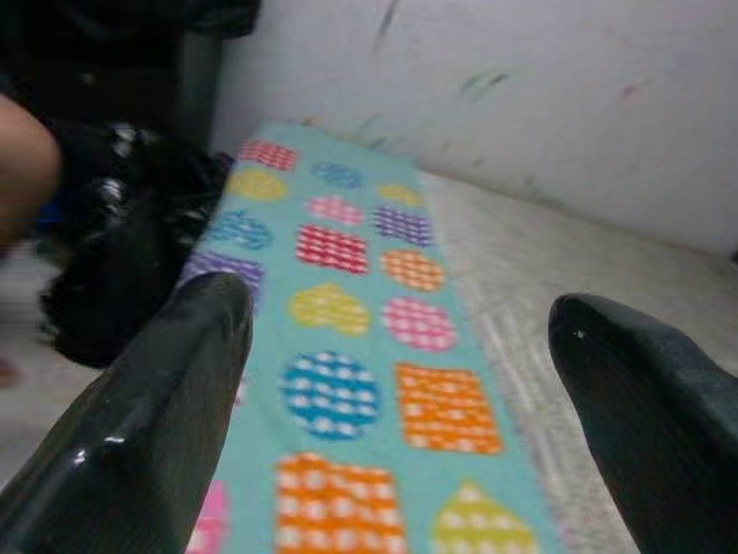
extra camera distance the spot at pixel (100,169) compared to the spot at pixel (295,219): 14 centimeters.
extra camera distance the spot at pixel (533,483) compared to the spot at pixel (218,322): 49 centimeters.
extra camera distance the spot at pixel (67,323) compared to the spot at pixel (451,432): 35 centimeters.
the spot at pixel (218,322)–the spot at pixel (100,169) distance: 115 centimeters.
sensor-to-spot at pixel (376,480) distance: 50 centimeters.
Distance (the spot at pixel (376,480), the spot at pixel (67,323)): 77 centimeters.
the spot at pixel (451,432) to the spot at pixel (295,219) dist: 50 centimeters.
